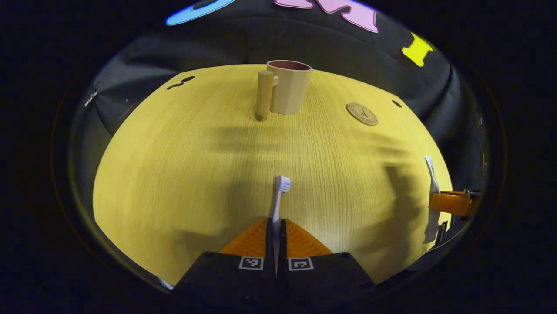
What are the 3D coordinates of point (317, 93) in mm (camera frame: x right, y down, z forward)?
(97, -191, 305)

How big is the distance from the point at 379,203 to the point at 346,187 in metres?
0.069

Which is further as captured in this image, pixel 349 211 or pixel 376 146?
pixel 376 146

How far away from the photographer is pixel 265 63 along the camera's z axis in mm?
412

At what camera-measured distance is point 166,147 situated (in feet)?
0.584

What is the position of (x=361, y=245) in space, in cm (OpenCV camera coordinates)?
(11.0, 12.7, 12.6)

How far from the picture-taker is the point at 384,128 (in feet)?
0.866

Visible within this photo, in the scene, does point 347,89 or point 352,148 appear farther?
point 347,89

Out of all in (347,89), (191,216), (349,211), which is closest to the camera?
(191,216)

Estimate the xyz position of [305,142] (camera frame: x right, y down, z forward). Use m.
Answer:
(0.042, -0.031, 0.209)

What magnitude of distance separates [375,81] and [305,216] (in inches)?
26.60

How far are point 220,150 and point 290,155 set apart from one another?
9.9cm

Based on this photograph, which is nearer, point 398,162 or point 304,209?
point 304,209

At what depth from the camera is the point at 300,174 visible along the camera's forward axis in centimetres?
17.8

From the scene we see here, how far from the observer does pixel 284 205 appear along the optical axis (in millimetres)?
153

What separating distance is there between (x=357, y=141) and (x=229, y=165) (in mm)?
221

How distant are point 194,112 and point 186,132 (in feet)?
0.201

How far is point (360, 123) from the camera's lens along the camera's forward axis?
25.8 cm

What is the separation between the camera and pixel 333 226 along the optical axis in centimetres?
14.2

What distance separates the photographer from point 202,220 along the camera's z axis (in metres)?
0.130

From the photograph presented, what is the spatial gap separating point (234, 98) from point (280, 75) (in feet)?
0.440

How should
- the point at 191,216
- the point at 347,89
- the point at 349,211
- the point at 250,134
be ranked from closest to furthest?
1. the point at 191,216
2. the point at 349,211
3. the point at 250,134
4. the point at 347,89

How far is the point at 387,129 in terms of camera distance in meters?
0.266
